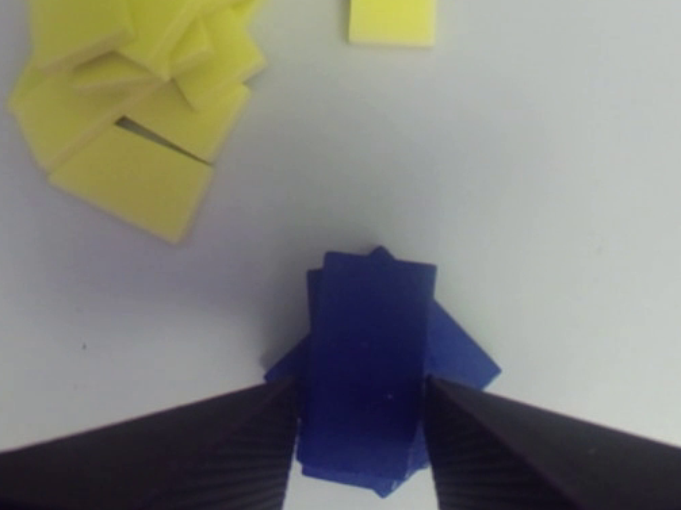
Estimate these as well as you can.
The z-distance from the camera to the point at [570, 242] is 14.6 centimetres.
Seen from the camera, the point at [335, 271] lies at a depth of 12.4 centimetres.
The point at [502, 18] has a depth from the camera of 14.9 centimetres.
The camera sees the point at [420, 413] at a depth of 12.4 centimetres.
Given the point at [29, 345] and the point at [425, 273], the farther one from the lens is the point at [29, 345].
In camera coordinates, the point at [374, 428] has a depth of 12.4 centimetres.
